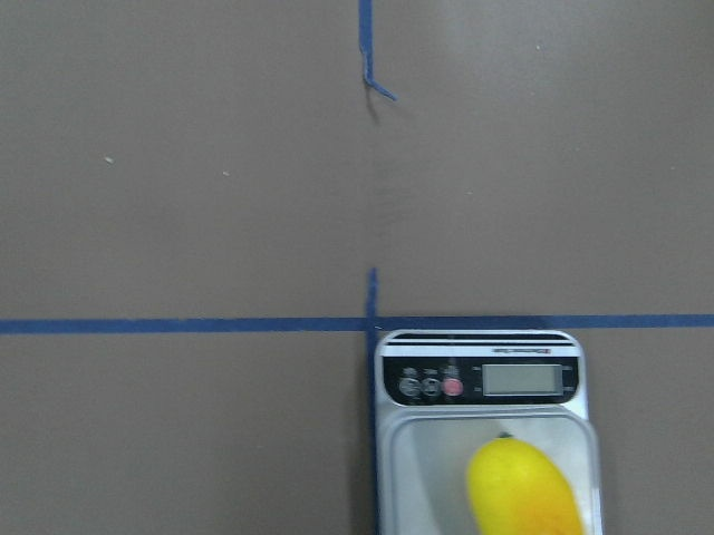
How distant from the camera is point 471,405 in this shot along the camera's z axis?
13.99 inches

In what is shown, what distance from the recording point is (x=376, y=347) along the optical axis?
1.222ft

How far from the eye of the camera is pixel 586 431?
13.91 inches

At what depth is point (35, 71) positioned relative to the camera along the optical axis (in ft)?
1.18

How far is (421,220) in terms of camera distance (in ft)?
1.25

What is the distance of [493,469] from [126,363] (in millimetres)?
251

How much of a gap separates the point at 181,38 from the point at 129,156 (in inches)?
3.67

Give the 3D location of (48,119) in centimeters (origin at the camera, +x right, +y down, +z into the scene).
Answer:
(-21.4, -10.4, 35.8)

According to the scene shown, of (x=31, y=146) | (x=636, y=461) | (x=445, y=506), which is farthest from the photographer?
(x=636, y=461)

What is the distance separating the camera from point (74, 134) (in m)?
0.36

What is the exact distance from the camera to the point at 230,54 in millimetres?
374

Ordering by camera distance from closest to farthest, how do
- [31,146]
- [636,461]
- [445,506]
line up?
[445,506] < [31,146] < [636,461]

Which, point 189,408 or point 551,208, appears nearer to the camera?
point 189,408

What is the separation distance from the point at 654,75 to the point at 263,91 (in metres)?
0.30

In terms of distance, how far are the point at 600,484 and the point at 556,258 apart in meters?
0.17

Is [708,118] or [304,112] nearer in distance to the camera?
[304,112]

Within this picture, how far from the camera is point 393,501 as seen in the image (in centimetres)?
33.2

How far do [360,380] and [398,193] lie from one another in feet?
0.46

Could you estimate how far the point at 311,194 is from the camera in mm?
374

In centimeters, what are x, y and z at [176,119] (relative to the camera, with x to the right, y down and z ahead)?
(-12.8, -10.7, 36.8)

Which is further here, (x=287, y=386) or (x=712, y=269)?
(x=712, y=269)

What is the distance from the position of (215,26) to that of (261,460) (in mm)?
312

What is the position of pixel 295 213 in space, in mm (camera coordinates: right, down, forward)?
(-45, -41, 373)
